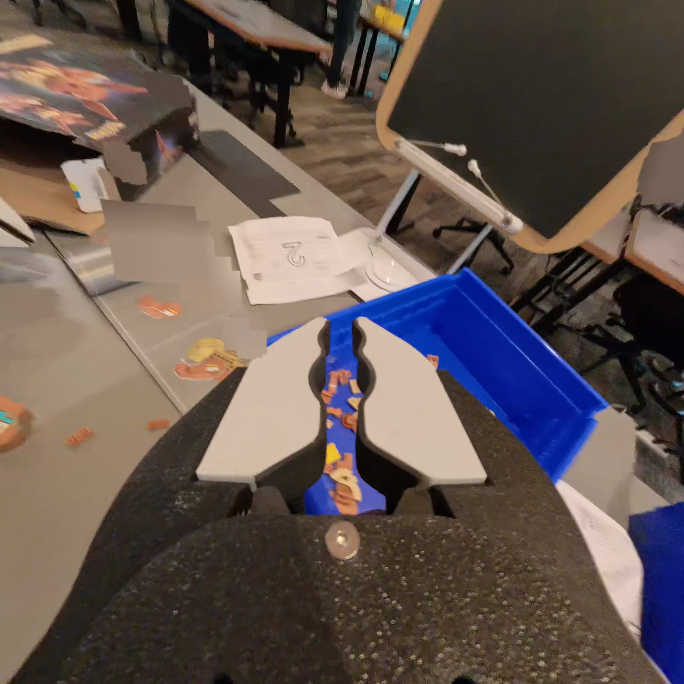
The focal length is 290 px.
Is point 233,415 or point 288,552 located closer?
point 288,552

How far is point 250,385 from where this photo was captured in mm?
87

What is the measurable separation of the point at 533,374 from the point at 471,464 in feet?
1.09

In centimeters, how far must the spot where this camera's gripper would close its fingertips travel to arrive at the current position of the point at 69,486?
25.8

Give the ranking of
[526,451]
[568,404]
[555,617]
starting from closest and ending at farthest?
[555,617], [526,451], [568,404]

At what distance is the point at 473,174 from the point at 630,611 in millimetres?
466

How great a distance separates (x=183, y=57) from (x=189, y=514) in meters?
3.83

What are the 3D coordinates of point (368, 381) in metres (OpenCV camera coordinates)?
(0.009, 0.013, 0.095)

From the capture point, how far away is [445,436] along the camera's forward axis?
7.3 centimetres

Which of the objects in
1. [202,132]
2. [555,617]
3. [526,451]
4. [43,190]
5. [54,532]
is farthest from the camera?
[202,132]

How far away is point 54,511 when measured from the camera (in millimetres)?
214

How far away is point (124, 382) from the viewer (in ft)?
0.91

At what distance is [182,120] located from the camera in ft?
1.60

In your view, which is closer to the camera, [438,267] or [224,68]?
[438,267]

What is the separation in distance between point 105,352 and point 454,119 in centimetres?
48.7

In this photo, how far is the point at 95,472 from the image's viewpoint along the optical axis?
9.20 inches

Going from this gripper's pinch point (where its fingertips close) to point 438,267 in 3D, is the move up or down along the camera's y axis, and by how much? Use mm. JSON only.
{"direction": "up", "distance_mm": 531}

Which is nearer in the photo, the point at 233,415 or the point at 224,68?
the point at 233,415

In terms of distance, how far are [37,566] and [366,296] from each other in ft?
1.34

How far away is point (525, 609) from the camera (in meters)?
0.04

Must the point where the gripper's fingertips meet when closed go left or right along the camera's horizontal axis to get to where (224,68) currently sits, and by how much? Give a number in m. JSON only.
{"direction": "left", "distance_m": 1.105}

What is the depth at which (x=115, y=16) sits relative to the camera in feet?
9.81

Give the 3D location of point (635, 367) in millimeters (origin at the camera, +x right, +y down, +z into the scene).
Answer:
(1901, 165, 1859)

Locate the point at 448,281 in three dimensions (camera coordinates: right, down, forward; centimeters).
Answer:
(13.2, -7.5, 35.5)

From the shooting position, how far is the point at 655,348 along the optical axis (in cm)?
148.9

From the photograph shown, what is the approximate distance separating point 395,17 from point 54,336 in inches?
196.67

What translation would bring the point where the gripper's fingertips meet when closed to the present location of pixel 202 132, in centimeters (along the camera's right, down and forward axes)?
(-29.0, -42.7, 45.5)
